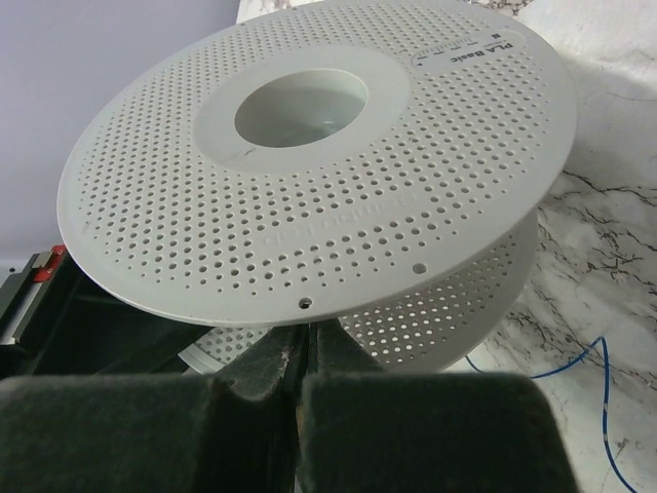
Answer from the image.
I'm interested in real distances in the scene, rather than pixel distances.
how far is it point x=392, y=242 to point x=544, y=373
Best guess: 194 mm.

Tell me whether point x=248, y=164 is closer to the camera than point x=126, y=136.
yes

Which one is more in the foreground, point x=392, y=242 or point x=28, y=205?
Point x=392, y=242 sits closer.

Camera distance of point x=541, y=61?
It's about 141 mm away.

What's the depth to point x=604, y=101?
212 mm or so.

Distance between point x=28, y=205 and point x=126, y=136 please
About 751 mm apart.

If you stretched a string from point x=604, y=101 straight to point x=248, y=164, how long would it be?
I get 195 mm.

Estimate the camera's range to point x=544, y=373.
243 mm from the camera.

